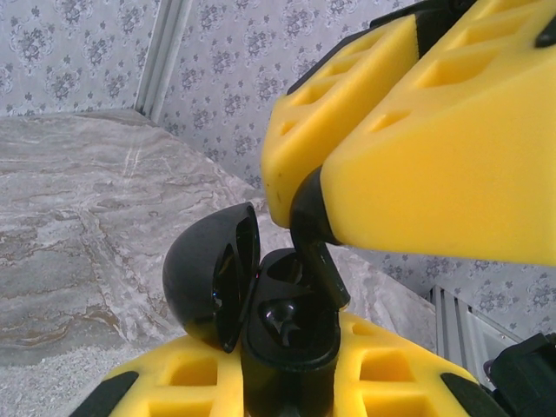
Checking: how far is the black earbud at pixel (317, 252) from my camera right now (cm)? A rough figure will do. It's roughly 7 cm from the lens.
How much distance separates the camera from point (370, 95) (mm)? Approximately 81 mm.
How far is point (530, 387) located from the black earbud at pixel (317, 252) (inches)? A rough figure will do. Somewhere around 14 in.
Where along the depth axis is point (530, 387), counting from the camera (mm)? Around 310 mm.
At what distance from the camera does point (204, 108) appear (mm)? It's about 743 mm away.
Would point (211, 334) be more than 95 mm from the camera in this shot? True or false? False
